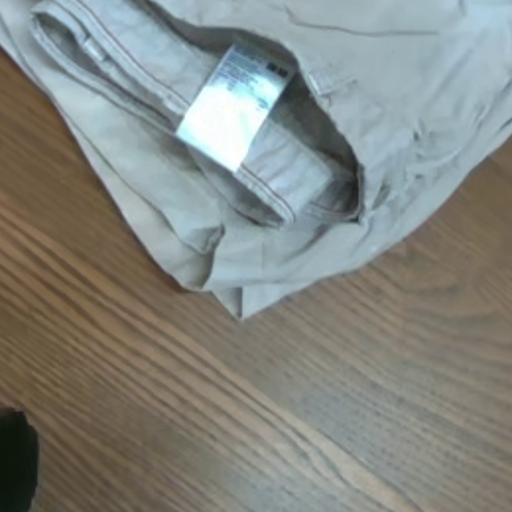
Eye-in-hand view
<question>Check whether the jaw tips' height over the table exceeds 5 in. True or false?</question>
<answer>True</answer>
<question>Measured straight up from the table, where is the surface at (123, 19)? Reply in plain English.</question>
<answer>Its height is 2.1 in.</answer>
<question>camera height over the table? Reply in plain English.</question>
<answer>It's 14.0 in up.</answer>
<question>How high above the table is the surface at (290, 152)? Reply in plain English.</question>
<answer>Its height is 1.6 in.</answer>
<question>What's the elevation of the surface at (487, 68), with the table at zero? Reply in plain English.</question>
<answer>Its height is 2.6 in.</answer>
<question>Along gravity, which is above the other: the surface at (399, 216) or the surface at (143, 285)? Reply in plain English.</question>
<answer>It's the surface at (399, 216).</answer>
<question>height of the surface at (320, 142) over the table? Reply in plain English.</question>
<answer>It's 1.7 in up.</answer>
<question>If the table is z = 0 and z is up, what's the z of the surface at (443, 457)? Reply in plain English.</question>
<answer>It's 0.0 in up.</answer>
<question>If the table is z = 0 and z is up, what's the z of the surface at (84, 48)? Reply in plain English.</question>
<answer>It's 1.7 in up.</answer>
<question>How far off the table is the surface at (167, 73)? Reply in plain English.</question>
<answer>Its height is 1.9 in.</answer>
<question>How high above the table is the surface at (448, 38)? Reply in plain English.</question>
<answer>It's 2.6 in up.</answer>
